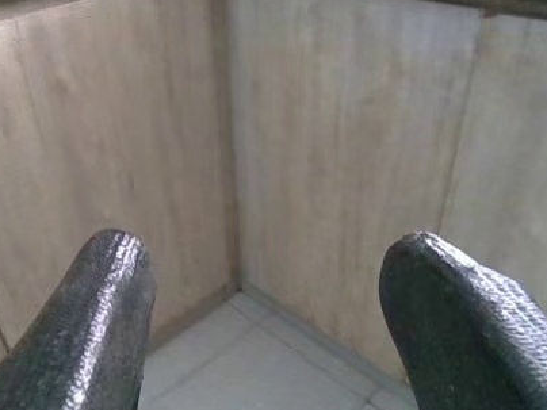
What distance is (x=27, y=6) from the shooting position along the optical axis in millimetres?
680

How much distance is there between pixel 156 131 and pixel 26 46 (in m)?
0.26

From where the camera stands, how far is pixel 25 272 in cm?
82.2

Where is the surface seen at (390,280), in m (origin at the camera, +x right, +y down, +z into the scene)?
(0.022, 0.014, 0.107)

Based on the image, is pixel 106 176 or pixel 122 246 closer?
pixel 122 246

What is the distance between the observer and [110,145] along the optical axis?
84.9cm

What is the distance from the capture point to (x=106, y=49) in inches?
30.83

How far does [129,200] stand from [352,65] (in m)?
0.42

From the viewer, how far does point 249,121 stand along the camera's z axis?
1.01m

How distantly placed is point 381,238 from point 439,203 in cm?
14.2

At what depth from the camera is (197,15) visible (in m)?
0.88

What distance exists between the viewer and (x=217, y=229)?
1.12 metres

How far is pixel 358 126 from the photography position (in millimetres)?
846

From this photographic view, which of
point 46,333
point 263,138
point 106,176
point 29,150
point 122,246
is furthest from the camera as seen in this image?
point 263,138

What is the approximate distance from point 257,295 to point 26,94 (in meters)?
0.73

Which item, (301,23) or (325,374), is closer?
(301,23)

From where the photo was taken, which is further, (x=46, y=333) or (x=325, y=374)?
(x=325, y=374)

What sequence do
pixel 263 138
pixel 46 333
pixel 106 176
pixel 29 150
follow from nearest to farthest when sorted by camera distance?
pixel 46 333 → pixel 29 150 → pixel 106 176 → pixel 263 138

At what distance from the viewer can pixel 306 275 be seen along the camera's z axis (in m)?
1.11

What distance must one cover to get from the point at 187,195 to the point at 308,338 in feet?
1.34

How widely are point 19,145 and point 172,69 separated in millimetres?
276

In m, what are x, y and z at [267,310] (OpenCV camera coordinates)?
(-0.016, 0.238, 1.241)

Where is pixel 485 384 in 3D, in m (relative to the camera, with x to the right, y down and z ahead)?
(0.026, 0.022, 0.071)
